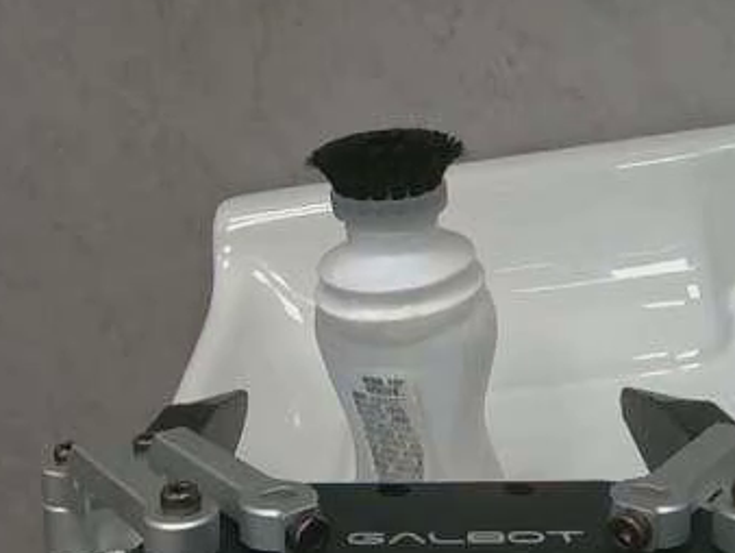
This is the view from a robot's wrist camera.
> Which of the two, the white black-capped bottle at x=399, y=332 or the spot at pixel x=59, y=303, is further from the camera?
The spot at pixel x=59, y=303.
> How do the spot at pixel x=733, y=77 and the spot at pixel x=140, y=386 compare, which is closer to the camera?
The spot at pixel x=733, y=77.
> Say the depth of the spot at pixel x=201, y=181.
Approx. 41.0cm.
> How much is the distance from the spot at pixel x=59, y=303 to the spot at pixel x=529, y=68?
Approx. 26.4cm.
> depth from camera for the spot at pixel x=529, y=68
Approx. 37.5cm.
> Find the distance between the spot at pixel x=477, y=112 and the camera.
Approx. 38.6cm.
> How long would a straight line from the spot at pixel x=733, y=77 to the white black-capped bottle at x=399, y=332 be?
Approx. 26.0cm.
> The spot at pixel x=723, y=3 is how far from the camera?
Approx. 35.6cm.
